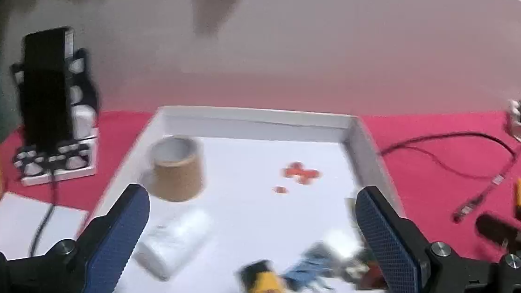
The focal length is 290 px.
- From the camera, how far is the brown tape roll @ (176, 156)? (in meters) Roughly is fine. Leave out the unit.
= 0.28
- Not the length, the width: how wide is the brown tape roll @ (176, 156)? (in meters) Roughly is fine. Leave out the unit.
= 0.05
